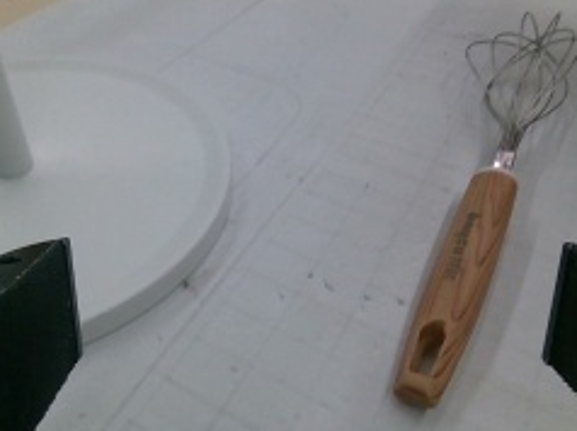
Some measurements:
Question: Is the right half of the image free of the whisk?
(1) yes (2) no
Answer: 2

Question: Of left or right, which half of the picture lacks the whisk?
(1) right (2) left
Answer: 2

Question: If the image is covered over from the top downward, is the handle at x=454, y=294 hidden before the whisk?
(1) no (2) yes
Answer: 1

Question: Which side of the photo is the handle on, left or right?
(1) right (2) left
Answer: 1

